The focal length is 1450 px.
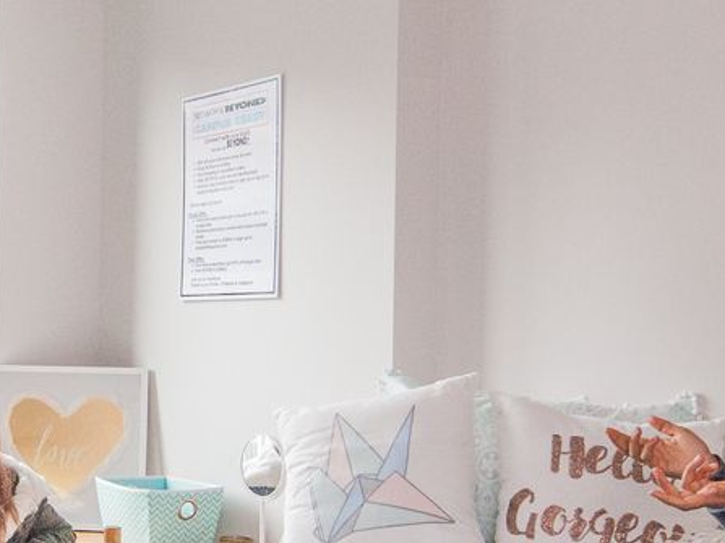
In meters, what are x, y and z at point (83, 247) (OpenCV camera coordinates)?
(-0.89, -0.07, 4.65)

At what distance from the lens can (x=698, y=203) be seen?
286 centimetres

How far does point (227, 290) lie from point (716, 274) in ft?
5.26

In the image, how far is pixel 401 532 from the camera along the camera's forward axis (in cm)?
273

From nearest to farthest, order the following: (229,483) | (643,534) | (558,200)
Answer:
(643,534), (558,200), (229,483)

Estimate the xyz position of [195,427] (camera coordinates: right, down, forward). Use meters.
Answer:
(-0.48, 0.45, 4.15)

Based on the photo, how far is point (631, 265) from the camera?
9.85ft

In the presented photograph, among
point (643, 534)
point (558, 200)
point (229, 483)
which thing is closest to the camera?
point (643, 534)

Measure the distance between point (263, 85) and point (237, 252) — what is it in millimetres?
455

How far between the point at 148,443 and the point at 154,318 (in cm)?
38

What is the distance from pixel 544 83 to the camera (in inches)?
128

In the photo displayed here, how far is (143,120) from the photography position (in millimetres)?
4457

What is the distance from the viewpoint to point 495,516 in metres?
2.80

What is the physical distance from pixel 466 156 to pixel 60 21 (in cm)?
174

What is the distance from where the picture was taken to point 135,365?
448 centimetres

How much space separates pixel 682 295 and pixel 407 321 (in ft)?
2.46

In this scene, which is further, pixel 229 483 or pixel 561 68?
pixel 229 483

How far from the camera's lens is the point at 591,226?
122 inches

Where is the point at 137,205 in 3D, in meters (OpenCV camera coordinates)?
(-0.69, -0.20, 4.48)

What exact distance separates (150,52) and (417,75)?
1.27 meters

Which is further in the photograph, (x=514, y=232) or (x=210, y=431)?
(x=210, y=431)

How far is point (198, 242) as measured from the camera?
4158mm

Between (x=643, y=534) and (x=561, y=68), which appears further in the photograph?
(x=561, y=68)
